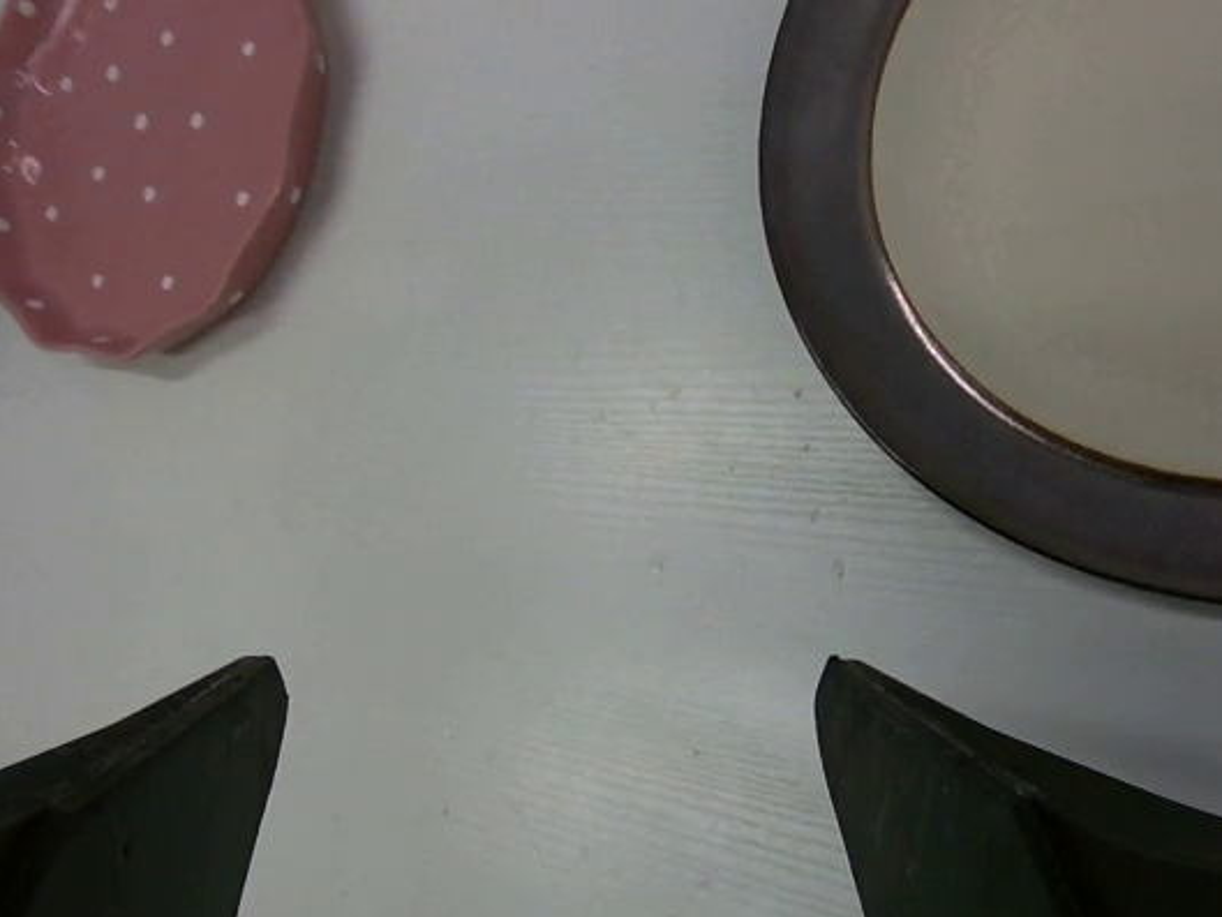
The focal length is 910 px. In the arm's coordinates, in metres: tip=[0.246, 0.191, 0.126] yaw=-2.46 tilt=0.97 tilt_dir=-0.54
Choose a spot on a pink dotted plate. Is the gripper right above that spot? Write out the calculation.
Pink dotted plate: at (144, 148)
Spot straight below the gripper: (749, 633)
Offset right in the picture ≈ -0.243 m
Offset up in the picture ≈ 0.193 m
Picture right, in the arm's axes = (cos(yaw), sin(yaw)) = (cos(-2.46), sin(-2.46)) = (-0.777, -0.630)
Picture up, in the arm's axes = (-sin(yaw), cos(yaw)) = (0.630, -0.777)
Move = offset right × picture right + offset up × picture up = -0.243 × (-0.777, -0.630) + 0.193 × (0.630, -0.777) = (0.310, 0.003) m
Goal = tip + move = (0.246, 0.191) + (0.310, 0.003) = (0.556, 0.194) m
Distance to move = √(0.310² + 0.003²) = 0.310 m
Lined up (within 0.02 m)? 0.310 ≥ 0.02, so no
